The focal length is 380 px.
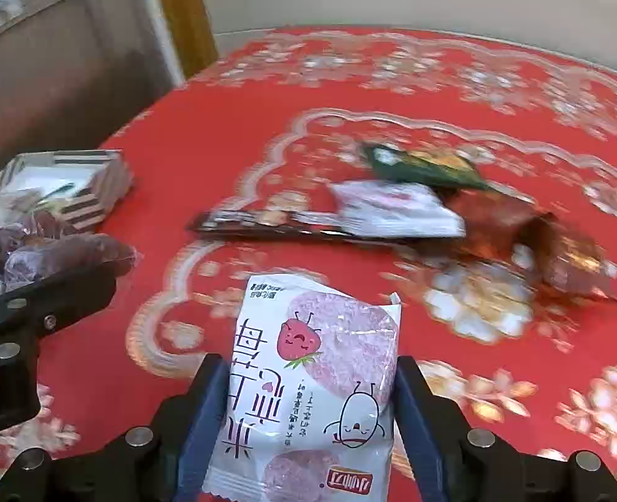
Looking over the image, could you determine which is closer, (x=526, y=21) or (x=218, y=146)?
(x=218, y=146)

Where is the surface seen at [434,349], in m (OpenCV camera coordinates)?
(0.061, 0.047, 0.174)

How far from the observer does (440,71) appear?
38.9cm

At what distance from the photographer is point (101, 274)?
0.125 m

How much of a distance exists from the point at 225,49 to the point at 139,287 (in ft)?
2.189

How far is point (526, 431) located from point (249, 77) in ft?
1.505

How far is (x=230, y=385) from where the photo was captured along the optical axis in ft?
0.358

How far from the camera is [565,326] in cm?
16.7

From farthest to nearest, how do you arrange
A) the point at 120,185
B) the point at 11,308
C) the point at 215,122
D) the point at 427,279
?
the point at 215,122, the point at 120,185, the point at 427,279, the point at 11,308

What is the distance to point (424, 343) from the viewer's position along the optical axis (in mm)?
177

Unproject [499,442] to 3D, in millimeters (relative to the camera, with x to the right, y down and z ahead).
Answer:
(43, 42, 70)

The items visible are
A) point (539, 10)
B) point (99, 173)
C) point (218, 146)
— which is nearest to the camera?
point (99, 173)

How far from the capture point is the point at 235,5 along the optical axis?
0.629 m

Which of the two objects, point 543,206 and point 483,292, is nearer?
point 483,292

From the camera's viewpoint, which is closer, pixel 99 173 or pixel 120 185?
pixel 99 173

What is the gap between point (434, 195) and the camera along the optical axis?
0.719ft

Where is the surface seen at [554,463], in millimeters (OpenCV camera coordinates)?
(58, 48, 65)

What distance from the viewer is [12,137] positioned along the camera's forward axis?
425mm

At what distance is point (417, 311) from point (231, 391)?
11.4 cm

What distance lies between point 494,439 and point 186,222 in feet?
0.790

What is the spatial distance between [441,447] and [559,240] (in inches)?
5.89

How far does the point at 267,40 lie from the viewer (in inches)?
21.82

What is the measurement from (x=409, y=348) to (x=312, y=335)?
81 mm
